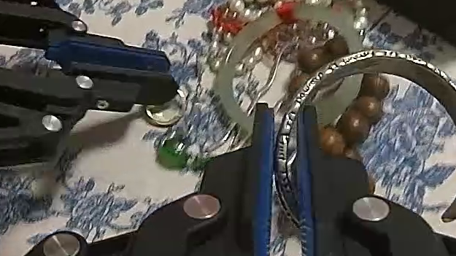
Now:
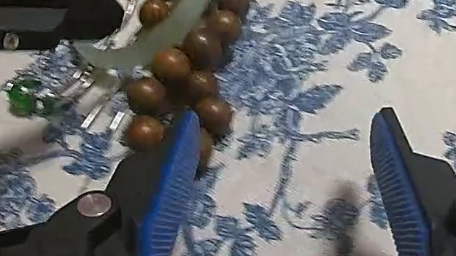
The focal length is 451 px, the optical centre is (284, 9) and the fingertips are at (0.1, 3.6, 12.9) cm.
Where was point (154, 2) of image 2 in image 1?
[302, 76]
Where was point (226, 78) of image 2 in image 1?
[364, 152]
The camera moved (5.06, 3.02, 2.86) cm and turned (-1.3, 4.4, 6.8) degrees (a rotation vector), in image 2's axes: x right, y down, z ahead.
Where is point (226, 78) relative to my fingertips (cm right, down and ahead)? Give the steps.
Match in image 1: (364, 152)
Lens distortion: small
Corrected for the turn = (364, 152) rotated by (1.3, -4.4, -6.8) degrees = (344, 131)
Shift in x = 344 - 226 = 118 px
Pixels from centre = 344 - 284 = 60 px
Depth = (focal length · move right - pixels from centre · move ahead) / shift = (451 · 5.06 - 60 · 2.86) / 118 = (2282.06 - 171.6) / 118 = 2110.46 / 118 = 17.9 cm
Right of the camera = (x - centre x) · depth / focal length = (226 - 284) · 17.9 / 451 = -2.3 cm
Down from the camera = (y - centre y) · depth / focal length = (78 - 9) · 17.9 / 451 = 2.7 cm
Offset = (right, down, depth) - fingertips = (-2.3, 2.7, 17.9) - (0.1, 3.6, 12.9) = (-2.4, -0.9, 5.0) cm
Between the fingers? no
